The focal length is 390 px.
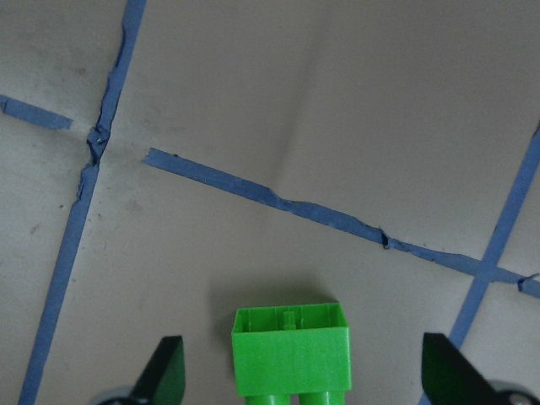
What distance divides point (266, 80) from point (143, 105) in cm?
7.1

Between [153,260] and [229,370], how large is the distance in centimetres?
8.4

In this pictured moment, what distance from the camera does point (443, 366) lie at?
0.127 meters

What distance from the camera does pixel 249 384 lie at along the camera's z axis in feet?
0.681

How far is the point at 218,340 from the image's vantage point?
24.2cm

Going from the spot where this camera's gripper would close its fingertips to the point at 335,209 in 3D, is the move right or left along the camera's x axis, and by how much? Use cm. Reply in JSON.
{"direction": "right", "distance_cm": 2.5}

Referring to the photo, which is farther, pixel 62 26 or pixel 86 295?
pixel 86 295

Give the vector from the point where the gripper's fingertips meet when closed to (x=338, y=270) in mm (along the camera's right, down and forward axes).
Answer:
(28, -17, 74)

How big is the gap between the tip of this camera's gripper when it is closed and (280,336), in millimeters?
46

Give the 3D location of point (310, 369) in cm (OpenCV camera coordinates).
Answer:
(2.0, 8.7, 20.6)

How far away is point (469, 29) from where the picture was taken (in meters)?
0.212

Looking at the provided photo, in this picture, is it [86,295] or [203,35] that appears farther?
[86,295]

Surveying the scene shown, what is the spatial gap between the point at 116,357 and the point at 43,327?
0.049 metres

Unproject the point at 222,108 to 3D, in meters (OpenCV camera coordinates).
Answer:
(-0.028, -0.053, 0.220)

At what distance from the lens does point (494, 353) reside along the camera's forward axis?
241 millimetres

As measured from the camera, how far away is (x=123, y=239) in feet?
0.764

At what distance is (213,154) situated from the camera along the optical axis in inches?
8.83

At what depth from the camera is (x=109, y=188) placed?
22.8 centimetres

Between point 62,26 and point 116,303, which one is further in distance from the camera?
point 116,303

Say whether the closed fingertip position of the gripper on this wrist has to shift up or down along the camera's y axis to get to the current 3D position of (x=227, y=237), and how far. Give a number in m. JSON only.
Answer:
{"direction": "up", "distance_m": 0.037}

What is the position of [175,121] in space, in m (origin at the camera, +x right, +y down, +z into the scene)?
(-0.055, -0.046, 0.222)

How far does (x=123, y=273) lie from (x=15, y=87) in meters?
0.122

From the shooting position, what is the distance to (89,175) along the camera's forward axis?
0.227 m

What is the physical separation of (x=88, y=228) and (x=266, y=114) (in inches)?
4.89

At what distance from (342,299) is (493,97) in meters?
0.143
